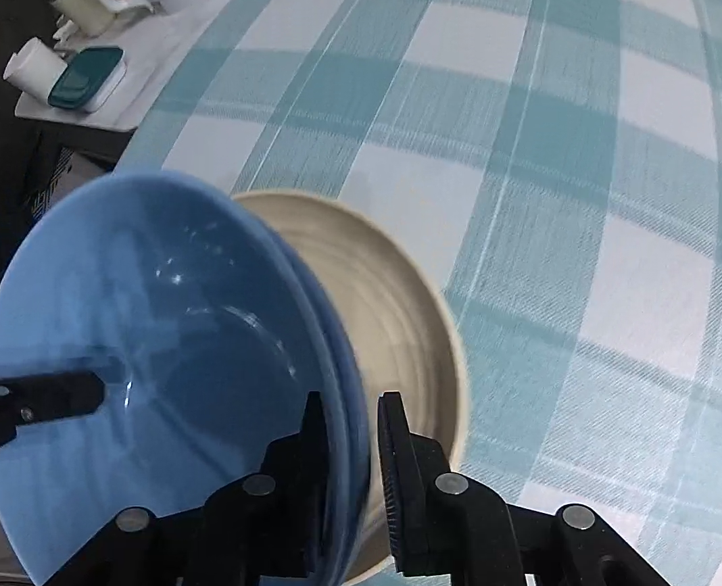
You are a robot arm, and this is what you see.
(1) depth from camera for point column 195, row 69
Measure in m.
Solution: about 0.303m
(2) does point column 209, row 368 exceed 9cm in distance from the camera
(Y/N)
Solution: Y
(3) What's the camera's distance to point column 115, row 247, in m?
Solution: about 0.145m
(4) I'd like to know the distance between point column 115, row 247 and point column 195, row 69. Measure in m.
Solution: about 0.241m
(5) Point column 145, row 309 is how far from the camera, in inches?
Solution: about 6.4in
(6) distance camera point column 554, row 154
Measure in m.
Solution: about 0.215m
